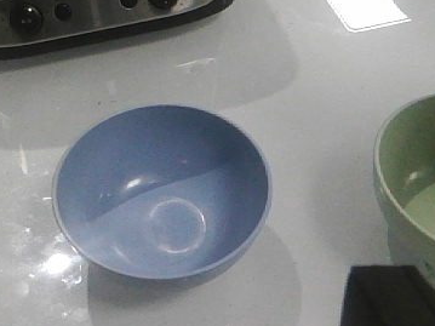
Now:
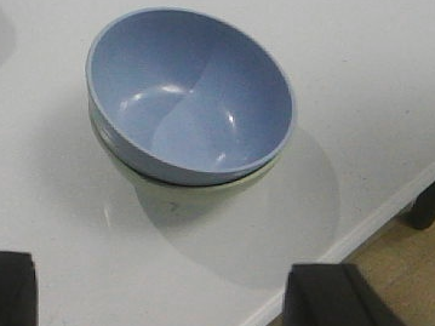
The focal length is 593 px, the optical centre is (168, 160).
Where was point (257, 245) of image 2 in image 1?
out of view
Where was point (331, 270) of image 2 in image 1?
on the gripper
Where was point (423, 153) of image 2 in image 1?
out of view
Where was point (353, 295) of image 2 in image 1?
on the gripper
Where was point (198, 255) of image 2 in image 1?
out of view
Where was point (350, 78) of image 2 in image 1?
out of view
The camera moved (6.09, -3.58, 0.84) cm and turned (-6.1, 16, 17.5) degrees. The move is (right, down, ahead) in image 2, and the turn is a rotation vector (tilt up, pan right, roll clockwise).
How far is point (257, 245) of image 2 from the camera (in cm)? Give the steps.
In image 1: out of view, so can't triangulate
Depth by eye ≈ 39.3 cm
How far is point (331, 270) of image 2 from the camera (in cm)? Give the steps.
In image 1: it moves with the camera, so can't triangulate
Depth by eye ≈ 10.7 cm
